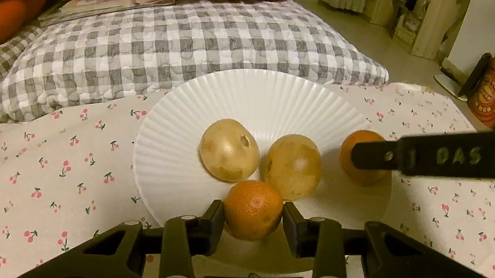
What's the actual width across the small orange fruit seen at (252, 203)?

roughly 3.1 centimetres

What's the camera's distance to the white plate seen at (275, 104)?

roughly 26.3 centimetres

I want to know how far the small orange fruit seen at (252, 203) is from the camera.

roughly 13.0 centimetres

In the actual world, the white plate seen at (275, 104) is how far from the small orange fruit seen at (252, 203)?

roughly 15.2 centimetres

